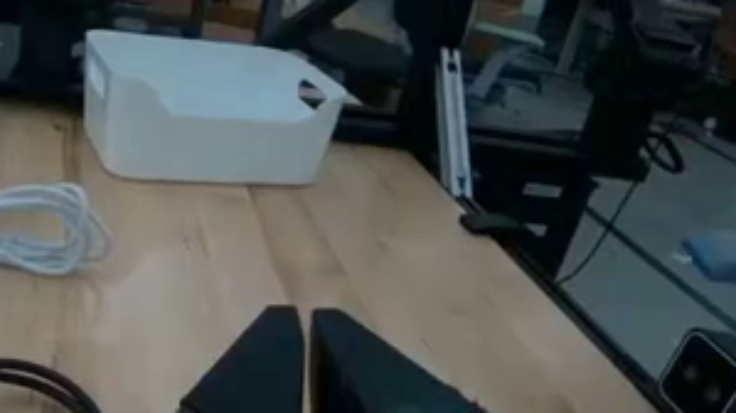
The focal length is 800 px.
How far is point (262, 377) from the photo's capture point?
8.0 centimetres

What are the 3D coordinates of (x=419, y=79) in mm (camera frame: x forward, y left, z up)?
(803, -48, 125)

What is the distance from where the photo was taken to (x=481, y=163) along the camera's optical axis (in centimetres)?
85.0

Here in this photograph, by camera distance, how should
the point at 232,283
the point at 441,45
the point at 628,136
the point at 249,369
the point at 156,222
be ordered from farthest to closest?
the point at 628,136 → the point at 441,45 → the point at 156,222 → the point at 232,283 → the point at 249,369

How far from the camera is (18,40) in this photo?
0.71 meters

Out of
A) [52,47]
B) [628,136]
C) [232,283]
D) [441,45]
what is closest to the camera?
[232,283]

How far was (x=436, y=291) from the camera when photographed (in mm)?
543

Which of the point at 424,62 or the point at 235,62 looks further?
the point at 424,62

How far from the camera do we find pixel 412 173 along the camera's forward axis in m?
0.77

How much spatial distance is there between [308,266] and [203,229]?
78 mm

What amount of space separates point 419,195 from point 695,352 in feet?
0.98

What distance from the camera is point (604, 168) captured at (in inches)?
35.98

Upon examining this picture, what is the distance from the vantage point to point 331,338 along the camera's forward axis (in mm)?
94

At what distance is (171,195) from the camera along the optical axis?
577 mm

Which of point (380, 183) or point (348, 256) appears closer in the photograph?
point (348, 256)

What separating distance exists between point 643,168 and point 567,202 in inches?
3.89

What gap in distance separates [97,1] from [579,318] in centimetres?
48.8

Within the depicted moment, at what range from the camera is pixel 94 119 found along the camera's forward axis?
0.60 m

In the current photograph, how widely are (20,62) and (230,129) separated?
0.22m

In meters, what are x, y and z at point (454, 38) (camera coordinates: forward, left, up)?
(0.789, -0.079, 0.162)

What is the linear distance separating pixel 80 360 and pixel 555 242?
63.6 cm

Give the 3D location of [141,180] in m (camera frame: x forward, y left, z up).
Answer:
(0.587, 0.172, 0.020)

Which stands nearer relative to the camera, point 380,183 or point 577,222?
point 380,183
